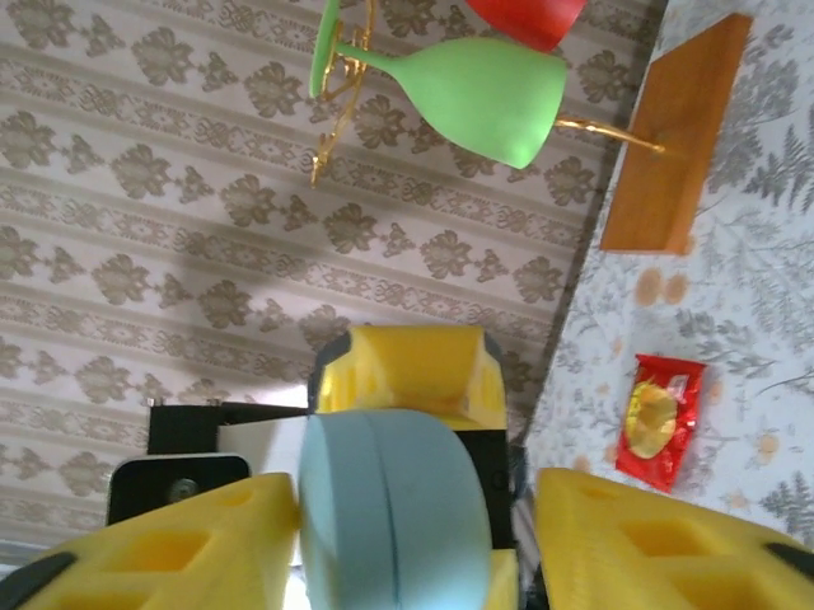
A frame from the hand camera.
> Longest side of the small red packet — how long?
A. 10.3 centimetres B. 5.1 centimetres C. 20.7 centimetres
A
